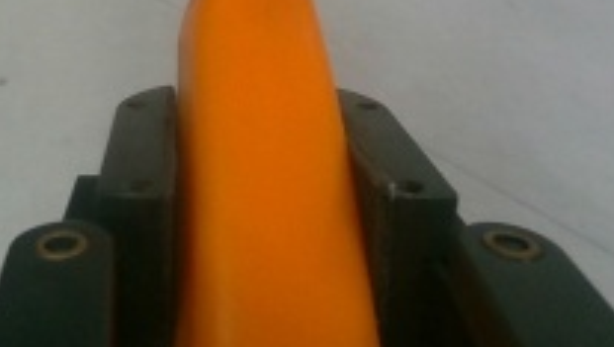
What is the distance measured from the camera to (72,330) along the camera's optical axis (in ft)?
0.19

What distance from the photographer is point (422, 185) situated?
0.08 m

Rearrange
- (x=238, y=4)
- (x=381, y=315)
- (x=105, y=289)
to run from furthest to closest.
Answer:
(x=238, y=4), (x=381, y=315), (x=105, y=289)

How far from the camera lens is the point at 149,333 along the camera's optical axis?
79 millimetres

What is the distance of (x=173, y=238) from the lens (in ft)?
0.28

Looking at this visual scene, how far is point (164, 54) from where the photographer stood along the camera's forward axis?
0.557 ft

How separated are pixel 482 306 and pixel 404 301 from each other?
15 mm

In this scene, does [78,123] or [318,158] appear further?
[78,123]

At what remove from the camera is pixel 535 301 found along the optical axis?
6.8 centimetres

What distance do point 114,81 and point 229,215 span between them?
9.9 centimetres

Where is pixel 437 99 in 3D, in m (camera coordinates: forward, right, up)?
(0.163, 0.031, 0.018)

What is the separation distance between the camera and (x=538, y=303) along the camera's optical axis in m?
0.07

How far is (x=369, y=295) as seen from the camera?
3.24 inches

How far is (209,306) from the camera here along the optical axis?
7.6cm

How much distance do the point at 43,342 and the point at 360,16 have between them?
136 millimetres

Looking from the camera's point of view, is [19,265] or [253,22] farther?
[253,22]

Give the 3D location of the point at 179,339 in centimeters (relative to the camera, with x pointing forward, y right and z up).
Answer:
(7.9, -1.6, -2.0)

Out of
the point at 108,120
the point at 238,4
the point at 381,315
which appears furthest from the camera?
the point at 108,120

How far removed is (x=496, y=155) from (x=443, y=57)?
2.8 centimetres

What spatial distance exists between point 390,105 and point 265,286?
0.09 m

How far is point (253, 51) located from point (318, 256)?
0.03 meters

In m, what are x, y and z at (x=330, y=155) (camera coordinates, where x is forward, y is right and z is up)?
(0.091, 0.003, 0.003)

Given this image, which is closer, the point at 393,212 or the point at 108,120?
the point at 393,212
